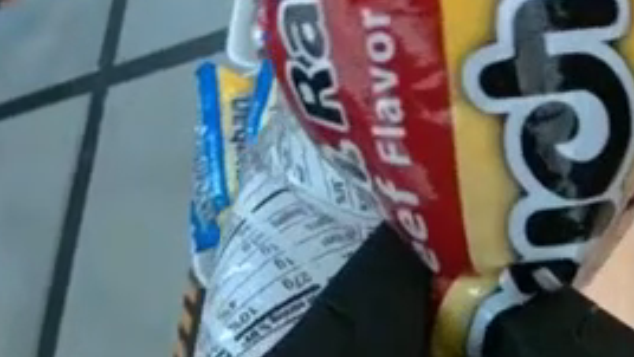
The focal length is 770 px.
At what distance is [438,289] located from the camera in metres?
0.08

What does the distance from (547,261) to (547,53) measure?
0.070ft

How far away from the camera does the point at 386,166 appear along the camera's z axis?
0.08 m

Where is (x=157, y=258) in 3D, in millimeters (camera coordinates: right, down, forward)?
(-376, 188, 1875)

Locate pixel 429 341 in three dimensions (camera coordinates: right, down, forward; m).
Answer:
(0.012, 0.016, 0.079)

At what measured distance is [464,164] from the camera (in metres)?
0.08

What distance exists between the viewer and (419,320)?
2.91 inches

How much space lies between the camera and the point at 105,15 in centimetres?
243.3

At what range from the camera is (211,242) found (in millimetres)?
441

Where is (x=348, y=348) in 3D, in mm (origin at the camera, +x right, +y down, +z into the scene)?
(3, 15, 68)

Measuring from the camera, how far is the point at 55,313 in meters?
2.02

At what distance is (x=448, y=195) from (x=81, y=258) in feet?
6.78

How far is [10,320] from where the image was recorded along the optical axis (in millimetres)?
2110

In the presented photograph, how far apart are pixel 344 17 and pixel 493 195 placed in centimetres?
2.4

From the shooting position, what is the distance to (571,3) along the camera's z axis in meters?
0.07
